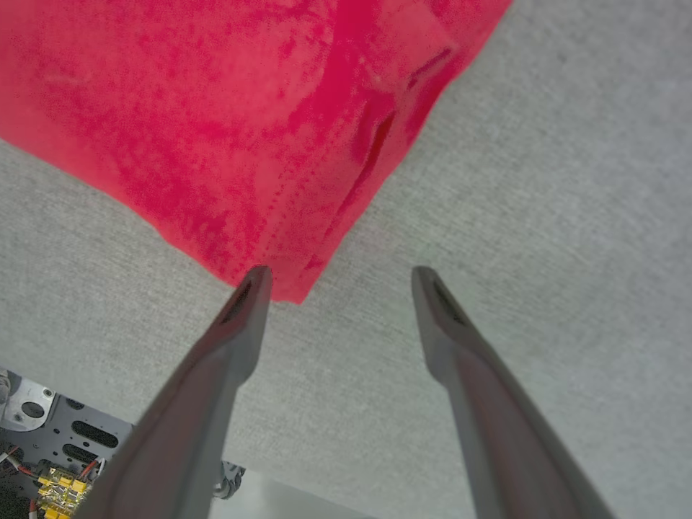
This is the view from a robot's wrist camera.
[request] Find the distance between the garment @ <220, 130> and the camera. No need to be exact. Spell it out.
[reply] eleven centimetres
[request] Give me the direct distance from the garment @ <220, 130> to pixel <562, 87>. No need to be exact. Spell it out.
[reply] eleven centimetres
[request] What's the depth to pixel <499, 142>? No need to be exact. Spell it out.
[reply] eleven centimetres
[request] Is pixel <409, 226> located more distant from the camera compared to pixel <270, 62>? Return a boolean.
[reply] true
[request] Work out how far pixel <176, 107> is from the camera's viewpoint. No need to be exact. Spell it out.
[reply] ten centimetres
